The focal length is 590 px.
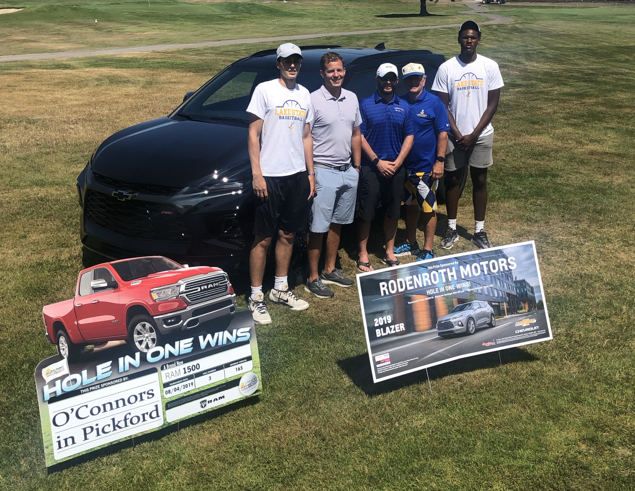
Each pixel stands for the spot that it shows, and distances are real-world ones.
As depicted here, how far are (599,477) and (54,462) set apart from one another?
2.62 meters

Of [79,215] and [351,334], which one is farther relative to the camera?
[79,215]

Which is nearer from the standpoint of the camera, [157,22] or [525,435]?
[525,435]

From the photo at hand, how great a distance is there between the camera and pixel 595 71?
61.3ft

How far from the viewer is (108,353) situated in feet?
9.74

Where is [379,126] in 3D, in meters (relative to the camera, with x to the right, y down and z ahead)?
(0.50, -0.96, 4.80)

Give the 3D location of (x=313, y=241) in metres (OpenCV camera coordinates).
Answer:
(-0.03, -0.03, 4.70)

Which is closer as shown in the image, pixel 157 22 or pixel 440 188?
pixel 440 188

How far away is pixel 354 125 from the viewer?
455 centimetres

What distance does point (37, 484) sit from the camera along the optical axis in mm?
2861

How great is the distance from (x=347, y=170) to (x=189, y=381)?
7.13ft

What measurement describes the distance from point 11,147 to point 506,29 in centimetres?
3240

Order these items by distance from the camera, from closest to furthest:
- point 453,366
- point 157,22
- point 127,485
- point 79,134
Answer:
point 127,485
point 453,366
point 79,134
point 157,22

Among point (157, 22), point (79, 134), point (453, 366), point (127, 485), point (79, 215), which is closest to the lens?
point (127, 485)

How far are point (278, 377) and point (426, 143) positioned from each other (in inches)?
95.0

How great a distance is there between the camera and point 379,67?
5.05 m

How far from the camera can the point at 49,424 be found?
2.82 metres

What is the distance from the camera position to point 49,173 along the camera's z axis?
26.6 ft

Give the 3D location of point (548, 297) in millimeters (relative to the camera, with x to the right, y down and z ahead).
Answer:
(1821, 408, 4691)

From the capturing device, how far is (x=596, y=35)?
103ft

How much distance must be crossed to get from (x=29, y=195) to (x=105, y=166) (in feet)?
10.0

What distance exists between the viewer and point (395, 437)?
315cm

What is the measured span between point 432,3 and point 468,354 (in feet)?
230
